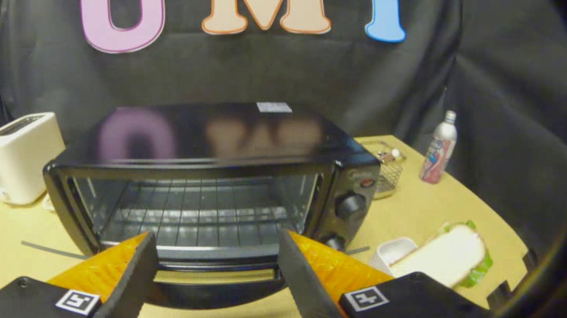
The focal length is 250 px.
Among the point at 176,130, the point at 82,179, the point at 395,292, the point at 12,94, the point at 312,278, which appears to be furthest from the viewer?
the point at 12,94

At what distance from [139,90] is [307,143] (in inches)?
21.64

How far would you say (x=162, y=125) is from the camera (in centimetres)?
26.4

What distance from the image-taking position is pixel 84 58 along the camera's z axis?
1.555 ft

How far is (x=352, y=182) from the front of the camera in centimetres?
23.4

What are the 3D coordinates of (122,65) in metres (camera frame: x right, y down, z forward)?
(-0.410, -0.282, 0.523)

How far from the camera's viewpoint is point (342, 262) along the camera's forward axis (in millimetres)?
114

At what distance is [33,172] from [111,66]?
0.388 meters

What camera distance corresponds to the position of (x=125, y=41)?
1.608 feet

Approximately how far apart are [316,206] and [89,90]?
0.681 metres

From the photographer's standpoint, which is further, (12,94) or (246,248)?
(12,94)

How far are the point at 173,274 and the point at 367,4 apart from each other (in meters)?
0.868

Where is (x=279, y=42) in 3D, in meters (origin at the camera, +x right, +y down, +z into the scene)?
(0.003, -0.349, 0.610)

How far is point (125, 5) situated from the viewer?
0.436 meters

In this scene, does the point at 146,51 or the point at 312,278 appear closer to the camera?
the point at 312,278

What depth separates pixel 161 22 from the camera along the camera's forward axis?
1.620 ft

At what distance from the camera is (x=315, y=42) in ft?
2.075
